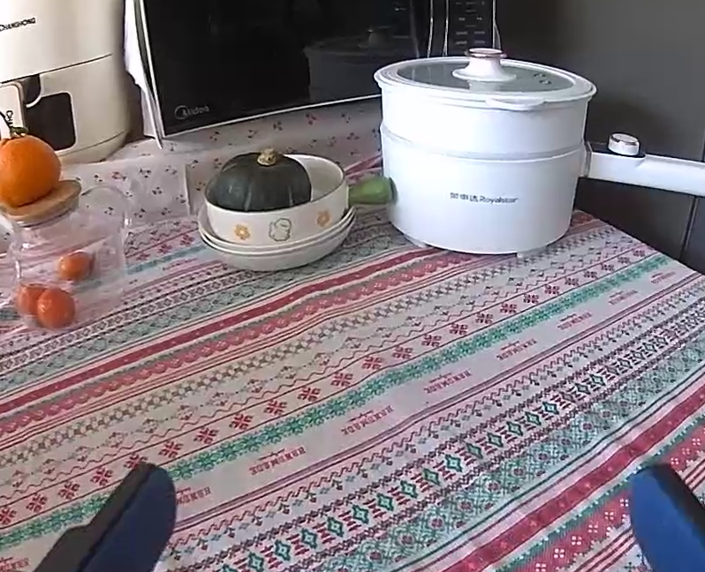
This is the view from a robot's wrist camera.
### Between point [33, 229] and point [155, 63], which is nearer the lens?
point [33, 229]

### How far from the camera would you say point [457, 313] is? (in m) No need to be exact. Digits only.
0.48

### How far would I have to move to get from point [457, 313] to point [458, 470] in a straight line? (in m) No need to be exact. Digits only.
0.18

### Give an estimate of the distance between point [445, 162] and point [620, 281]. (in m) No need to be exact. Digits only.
0.22

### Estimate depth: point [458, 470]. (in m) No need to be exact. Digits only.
0.34

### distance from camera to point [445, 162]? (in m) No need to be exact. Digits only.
0.50

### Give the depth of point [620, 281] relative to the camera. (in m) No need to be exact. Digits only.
0.51

